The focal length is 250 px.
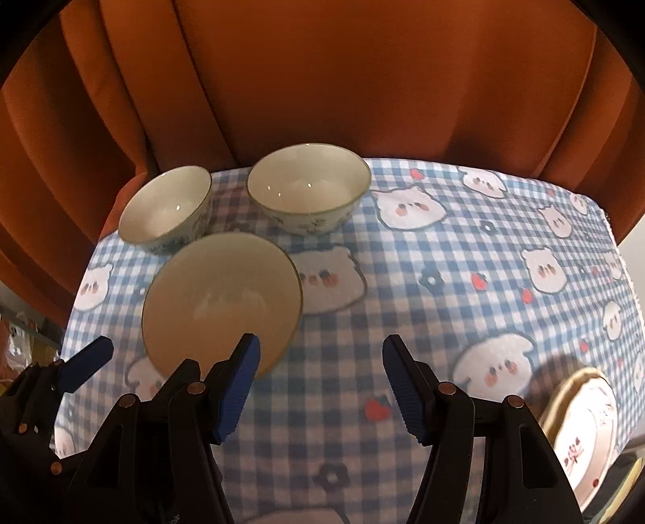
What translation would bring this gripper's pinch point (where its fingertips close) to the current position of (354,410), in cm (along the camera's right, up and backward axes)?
(2.9, -8.2, -6.7)

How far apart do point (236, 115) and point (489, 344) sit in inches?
17.87

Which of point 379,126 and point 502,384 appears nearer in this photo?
point 502,384

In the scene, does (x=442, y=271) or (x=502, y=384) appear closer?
(x=502, y=384)

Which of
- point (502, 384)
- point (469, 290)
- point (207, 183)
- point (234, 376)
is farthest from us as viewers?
point (207, 183)

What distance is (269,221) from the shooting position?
0.321m

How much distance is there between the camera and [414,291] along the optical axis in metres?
0.257

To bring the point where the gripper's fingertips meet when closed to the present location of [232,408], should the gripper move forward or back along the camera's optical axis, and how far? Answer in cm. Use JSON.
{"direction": "back", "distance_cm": 5.4}

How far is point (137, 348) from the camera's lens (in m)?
0.229

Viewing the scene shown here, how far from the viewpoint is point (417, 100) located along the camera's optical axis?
0.935 feet

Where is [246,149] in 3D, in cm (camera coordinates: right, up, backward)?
(-12.5, 21.3, -36.4)

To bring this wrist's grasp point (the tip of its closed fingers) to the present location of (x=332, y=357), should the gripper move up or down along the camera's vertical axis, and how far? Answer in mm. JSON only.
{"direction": "down", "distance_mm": 40}

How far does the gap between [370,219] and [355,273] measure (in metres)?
0.088

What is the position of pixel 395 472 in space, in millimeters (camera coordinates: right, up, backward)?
(66, -173, -161)

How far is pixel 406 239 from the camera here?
29.6 cm

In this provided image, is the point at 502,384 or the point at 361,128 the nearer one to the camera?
the point at 502,384

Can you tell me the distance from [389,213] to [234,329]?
0.796 ft

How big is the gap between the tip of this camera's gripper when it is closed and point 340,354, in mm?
104

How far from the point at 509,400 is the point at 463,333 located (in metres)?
0.187

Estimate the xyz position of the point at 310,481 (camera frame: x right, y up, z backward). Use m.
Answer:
(-0.009, -0.178, -0.161)

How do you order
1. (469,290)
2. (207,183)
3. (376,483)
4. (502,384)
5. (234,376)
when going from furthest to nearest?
1. (207,183)
2. (469,290)
3. (502,384)
4. (376,483)
5. (234,376)

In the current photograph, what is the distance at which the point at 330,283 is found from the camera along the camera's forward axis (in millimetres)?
266

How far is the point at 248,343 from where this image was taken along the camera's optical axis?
0.102m

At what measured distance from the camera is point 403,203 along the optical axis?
330 millimetres

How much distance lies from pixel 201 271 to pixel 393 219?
24.3 cm

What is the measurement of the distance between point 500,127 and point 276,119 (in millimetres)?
388

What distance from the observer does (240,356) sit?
0.092 metres
